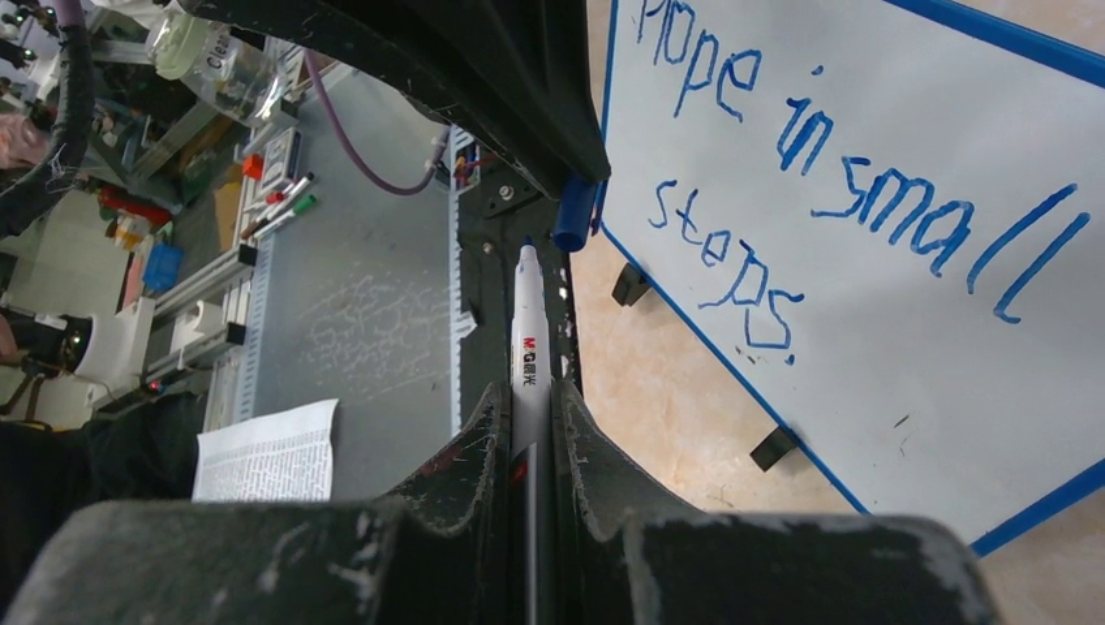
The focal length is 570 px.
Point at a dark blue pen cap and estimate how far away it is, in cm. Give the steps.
Pixel: (577, 198)
Edges: (566, 251), (583, 181)
Span in pixels = √((583 − 566)² + (251 − 181)²) = 72 px
Physical span ≈ 2.5 cm
Depth = focal length × physical span / span in pixels = 570 × 2.5 / 72 = 19.8 cm
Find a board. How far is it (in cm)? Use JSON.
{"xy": [854, 194], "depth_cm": 22.0}
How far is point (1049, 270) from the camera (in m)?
0.169
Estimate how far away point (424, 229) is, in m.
0.589
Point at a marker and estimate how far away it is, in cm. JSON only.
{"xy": [530, 354], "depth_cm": 14.5}
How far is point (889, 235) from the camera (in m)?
0.213
